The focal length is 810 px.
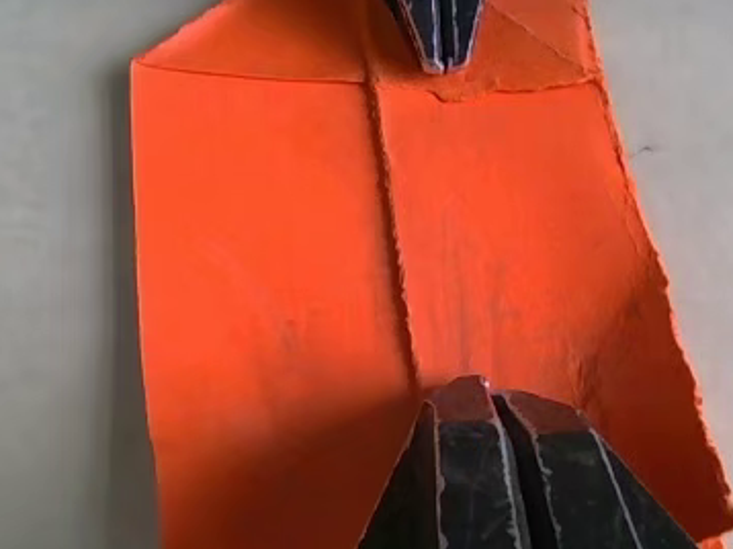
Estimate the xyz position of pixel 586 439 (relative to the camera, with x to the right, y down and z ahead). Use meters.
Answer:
(0.022, 0.017, 0.079)

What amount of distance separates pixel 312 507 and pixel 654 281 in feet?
0.19

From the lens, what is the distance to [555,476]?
0.07 meters

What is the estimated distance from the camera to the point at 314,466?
0.10m

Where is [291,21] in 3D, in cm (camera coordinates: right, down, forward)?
(-1.2, -4.0, 13.0)

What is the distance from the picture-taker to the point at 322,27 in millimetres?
130

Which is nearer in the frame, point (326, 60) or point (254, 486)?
point (254, 486)

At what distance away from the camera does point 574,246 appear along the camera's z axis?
116 millimetres

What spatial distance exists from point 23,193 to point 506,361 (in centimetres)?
7.1

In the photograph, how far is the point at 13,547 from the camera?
0.10 m

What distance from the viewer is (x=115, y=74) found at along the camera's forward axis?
0.409 feet

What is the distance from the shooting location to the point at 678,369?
109 millimetres

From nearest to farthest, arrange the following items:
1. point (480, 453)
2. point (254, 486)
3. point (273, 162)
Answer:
point (480, 453) < point (254, 486) < point (273, 162)

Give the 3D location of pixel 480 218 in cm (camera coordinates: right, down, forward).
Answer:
(1.7, -0.8, 11.8)

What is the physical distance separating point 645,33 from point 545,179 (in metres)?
0.04

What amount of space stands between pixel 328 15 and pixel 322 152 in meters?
0.03

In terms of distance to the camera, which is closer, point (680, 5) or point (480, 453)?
point (480, 453)

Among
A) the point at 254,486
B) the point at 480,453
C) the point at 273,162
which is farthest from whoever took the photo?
the point at 273,162

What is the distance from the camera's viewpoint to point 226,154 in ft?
0.40

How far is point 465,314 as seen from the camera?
0.367 ft

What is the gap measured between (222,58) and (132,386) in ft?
0.17

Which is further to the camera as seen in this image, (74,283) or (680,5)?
(680,5)
